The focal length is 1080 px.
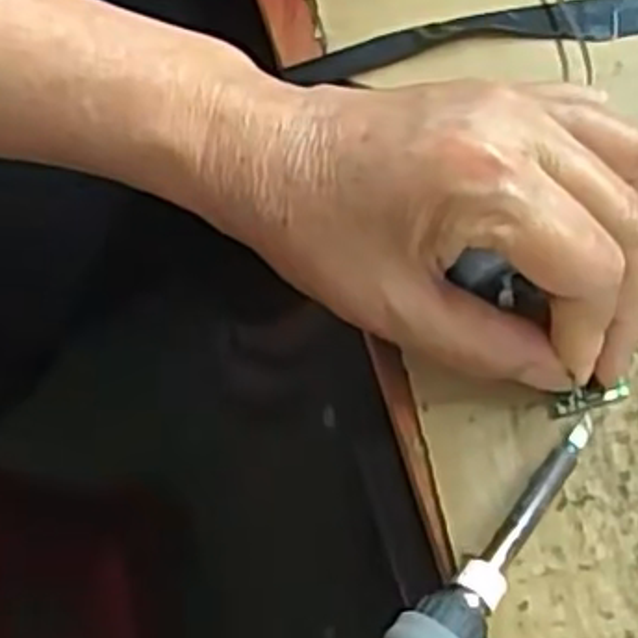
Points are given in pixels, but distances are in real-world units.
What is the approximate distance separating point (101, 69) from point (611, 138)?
0.445 feet

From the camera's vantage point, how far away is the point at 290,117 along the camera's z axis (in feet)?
0.944

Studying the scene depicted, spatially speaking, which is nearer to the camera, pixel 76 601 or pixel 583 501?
pixel 583 501

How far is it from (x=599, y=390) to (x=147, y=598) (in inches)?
24.93

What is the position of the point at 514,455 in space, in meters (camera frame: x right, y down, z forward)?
(0.055, 0.038, 0.302)

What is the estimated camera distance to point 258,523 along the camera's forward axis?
33.49 inches

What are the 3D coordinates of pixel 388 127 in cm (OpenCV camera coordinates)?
(1.8, -4.9, 27.3)

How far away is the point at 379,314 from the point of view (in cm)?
28.6

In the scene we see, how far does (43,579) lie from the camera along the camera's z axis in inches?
34.72

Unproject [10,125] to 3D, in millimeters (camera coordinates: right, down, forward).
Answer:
(-81, -52, 296)

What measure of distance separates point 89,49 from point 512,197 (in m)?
0.118

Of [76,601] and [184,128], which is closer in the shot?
[184,128]

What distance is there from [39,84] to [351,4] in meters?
0.118

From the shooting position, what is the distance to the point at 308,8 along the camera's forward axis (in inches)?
14.24

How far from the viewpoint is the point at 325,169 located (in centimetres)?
27.7

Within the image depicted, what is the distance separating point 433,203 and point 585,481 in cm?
9.4

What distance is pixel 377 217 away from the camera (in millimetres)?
272

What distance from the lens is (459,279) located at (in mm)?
293

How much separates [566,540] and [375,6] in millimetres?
182

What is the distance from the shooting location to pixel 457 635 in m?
0.253
